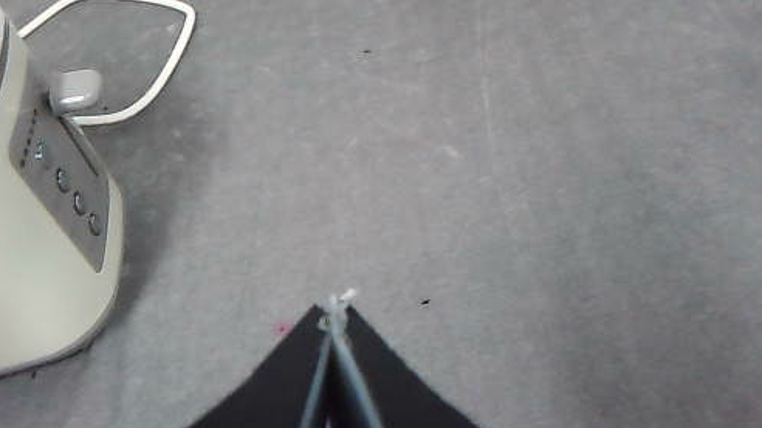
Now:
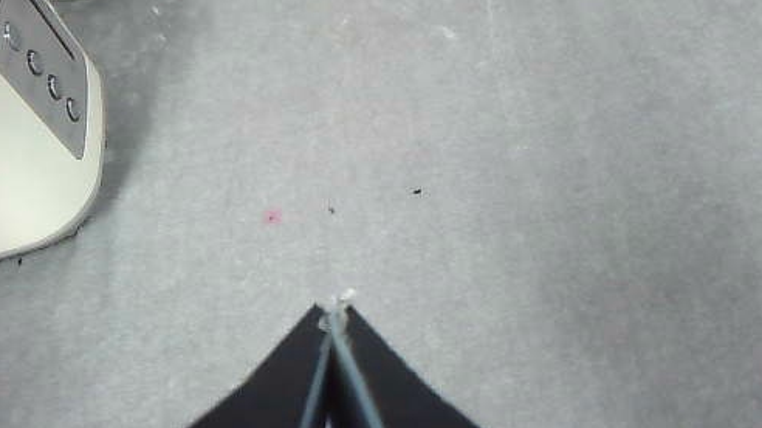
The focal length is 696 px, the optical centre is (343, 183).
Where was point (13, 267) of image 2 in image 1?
[26, 381]
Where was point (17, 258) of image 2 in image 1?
[32, 371]
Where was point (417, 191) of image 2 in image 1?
[425, 302]
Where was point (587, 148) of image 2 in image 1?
[590, 259]
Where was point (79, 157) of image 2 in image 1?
[98, 270]
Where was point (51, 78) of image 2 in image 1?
[77, 195]
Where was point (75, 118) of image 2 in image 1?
[96, 232]
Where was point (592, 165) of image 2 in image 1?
[596, 275]
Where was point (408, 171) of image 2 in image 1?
[416, 282]
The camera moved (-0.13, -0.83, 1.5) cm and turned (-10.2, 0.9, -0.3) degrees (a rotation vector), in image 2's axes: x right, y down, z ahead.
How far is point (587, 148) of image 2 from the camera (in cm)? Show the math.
Same point in image 1: (590, 259)
Lens distortion: small
Corrected for the turn = (590, 259) rotated by (10.2, -0.9, 0.3) degrees = (577, 136)
Disparity in y = 136 - 148 = -12 px
Pixels from centre = 136 - 183 = -47 px
Depth = (focal length · move down - pixels from centre · move ahead) / disparity = (696 · (-0.83) - (-47) · 1.5) / (-12) = (-577.68 - (-70.5)) / (-12) = -507.18 / (-12) = 42.3 cm
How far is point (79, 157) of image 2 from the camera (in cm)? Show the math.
Same point in image 1: (98, 270)
Lens distortion: small
Corrected for the turn = (98, 270) rotated by (10.2, -0.9, 0.3) degrees = (87, 144)
Disparity in y = 144 - 157 = -13 px
Pixels from centre = 144 - 183 = -39 px
Depth = (focal length · move down - pixels from centre · move ahead) / disparity = (696 · (-0.83) - (-39) · 1.5) / (-13) = (-577.68 - (-58.5)) / (-13) = -519.18 / (-13) = 39.9 cm
